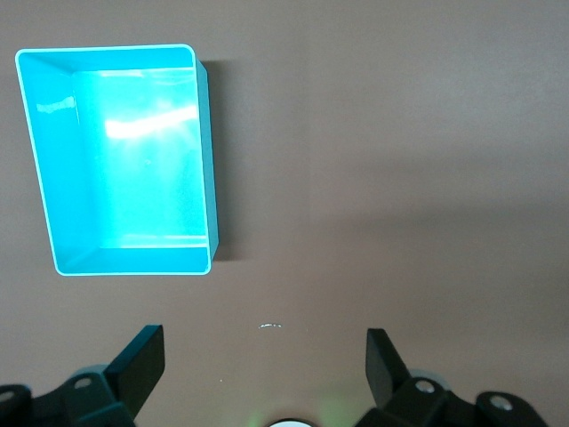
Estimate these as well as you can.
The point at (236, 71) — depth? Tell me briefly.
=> Maybe 54.5 centimeters.
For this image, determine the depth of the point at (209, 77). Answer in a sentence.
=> That's 54.8 centimeters.
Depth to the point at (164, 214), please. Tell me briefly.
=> Approximately 60.5 centimeters.
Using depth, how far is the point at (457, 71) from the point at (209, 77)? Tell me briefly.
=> Somewhere around 39.3 centimeters.
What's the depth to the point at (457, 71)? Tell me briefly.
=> Roughly 53.9 centimeters.
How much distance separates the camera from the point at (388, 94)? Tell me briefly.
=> Somewhere near 54.9 centimeters.
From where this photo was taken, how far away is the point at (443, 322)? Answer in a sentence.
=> The point at (443, 322) sits about 64.3 centimeters away.
